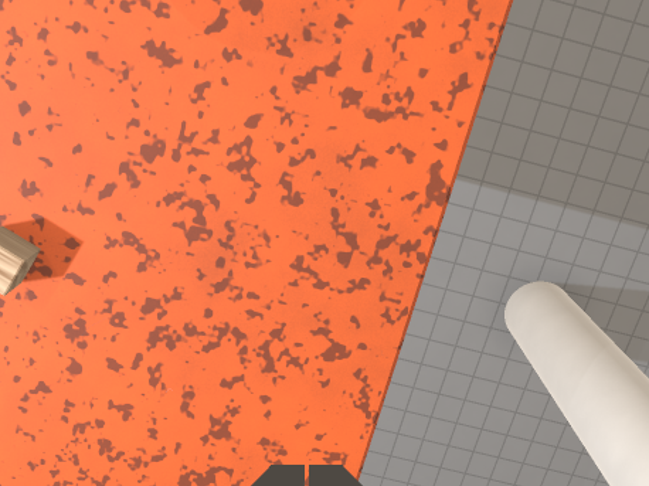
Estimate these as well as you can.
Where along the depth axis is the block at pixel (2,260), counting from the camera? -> ~11.4 in
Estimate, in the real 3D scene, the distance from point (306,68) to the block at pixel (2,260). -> ~5.8 in
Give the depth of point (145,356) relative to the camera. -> ~12.7 in
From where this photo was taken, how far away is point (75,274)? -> ~12.3 in
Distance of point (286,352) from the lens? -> ~12.7 in
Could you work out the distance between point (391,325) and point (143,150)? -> ~5.2 in
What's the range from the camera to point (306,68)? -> ~11.3 in
